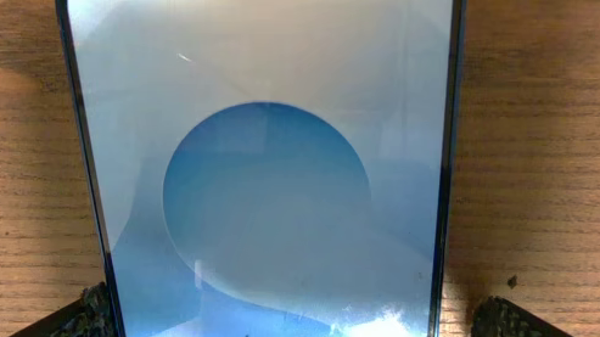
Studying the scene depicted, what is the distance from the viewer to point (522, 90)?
0.09 m

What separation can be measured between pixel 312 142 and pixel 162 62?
33 millimetres

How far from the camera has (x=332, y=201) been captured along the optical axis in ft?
0.27

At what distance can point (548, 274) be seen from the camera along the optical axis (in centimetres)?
9.6

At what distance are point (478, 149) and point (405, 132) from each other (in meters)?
0.02

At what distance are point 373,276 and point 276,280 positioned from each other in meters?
0.02

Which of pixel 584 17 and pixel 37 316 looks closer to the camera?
pixel 584 17

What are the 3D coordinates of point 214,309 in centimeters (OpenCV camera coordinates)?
(-2.0, 3.3, 9.0)

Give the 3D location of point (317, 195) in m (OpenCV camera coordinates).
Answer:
(0.004, 0.006, 0.083)

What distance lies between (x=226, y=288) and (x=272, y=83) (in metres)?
0.05

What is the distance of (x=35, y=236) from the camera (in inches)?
3.81

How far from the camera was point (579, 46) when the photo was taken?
3.29 inches

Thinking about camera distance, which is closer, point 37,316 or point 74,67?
point 74,67

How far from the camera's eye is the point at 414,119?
78 mm

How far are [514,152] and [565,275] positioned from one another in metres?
0.04

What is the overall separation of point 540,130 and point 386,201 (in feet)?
0.13

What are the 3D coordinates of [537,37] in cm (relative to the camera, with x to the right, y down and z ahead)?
(5.0, -2.7, 8.3)

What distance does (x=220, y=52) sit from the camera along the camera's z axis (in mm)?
76

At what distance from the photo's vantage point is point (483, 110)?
0.286 ft

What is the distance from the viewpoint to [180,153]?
0.08m
